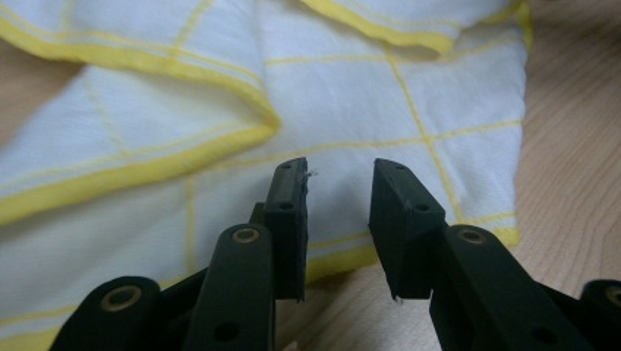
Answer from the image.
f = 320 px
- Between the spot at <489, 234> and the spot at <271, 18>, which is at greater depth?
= spot at <271, 18>
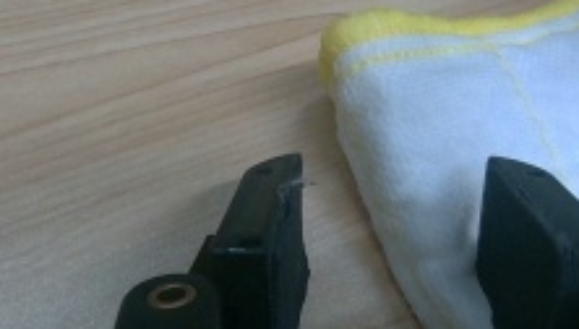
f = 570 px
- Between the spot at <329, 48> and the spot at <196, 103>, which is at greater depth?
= spot at <196, 103>
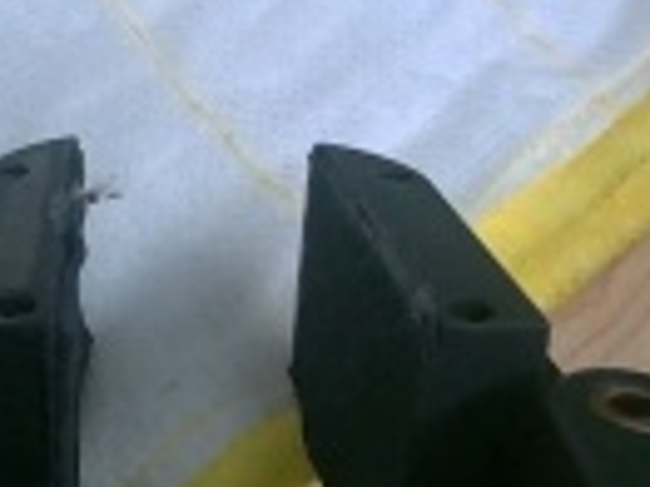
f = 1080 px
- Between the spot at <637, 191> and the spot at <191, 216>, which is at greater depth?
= spot at <637, 191>
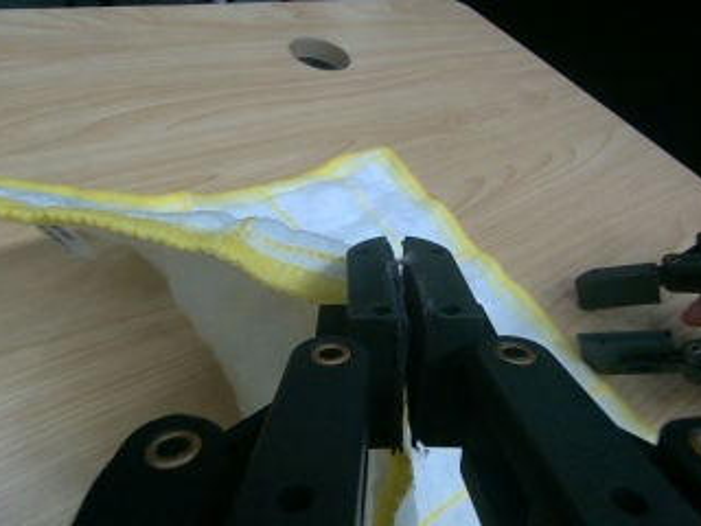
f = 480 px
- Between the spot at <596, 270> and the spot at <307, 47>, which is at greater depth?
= spot at <307, 47>
